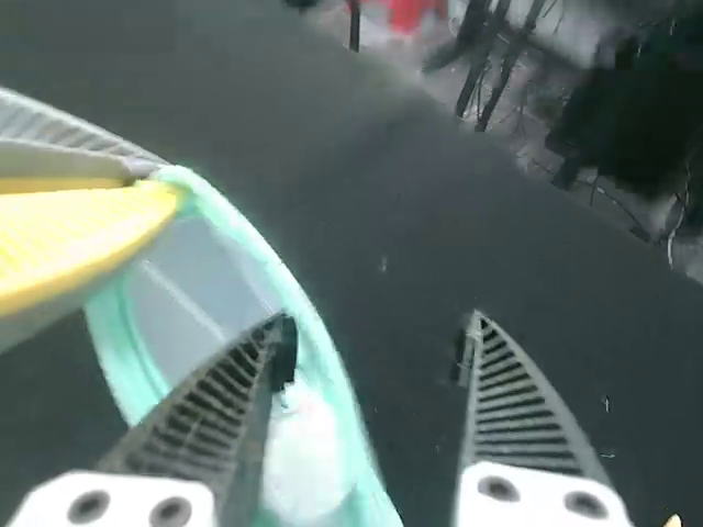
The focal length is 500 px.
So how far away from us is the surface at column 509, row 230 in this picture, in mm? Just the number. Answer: 432
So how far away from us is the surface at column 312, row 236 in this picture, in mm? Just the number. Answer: 398
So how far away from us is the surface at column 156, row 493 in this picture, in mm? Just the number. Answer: 74
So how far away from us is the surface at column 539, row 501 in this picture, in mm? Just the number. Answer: 73
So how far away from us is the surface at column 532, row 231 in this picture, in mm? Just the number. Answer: 436
